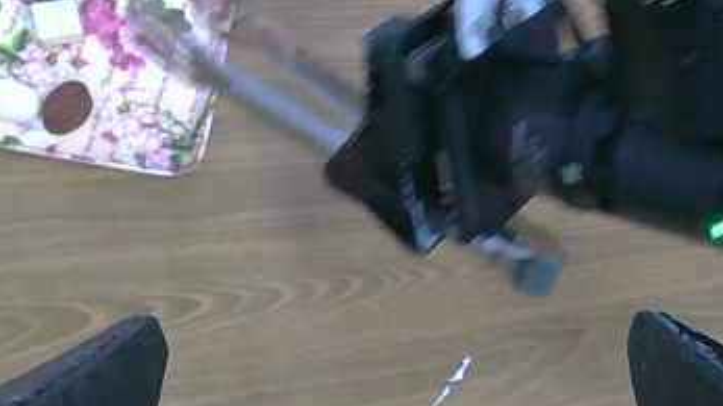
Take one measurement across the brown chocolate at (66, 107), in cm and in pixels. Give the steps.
True span ~ 3.7 cm
Edge pixels: (45, 129), (87, 87)
Span in pixels = sqrt((87 - 45)**2 + (129 - 87)**2) = 59 px
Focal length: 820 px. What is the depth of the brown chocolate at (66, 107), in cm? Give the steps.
Depth = focal length * true span / span in pixels = 820 * 3.7 / 59 = 51.4 cm
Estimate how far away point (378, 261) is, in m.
0.528
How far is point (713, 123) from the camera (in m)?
0.232
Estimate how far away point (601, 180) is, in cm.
28.0
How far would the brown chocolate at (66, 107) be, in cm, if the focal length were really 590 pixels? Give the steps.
Depth = focal length * true span / span in pixels = 590 * 3.7 / 59 = 37.0 cm
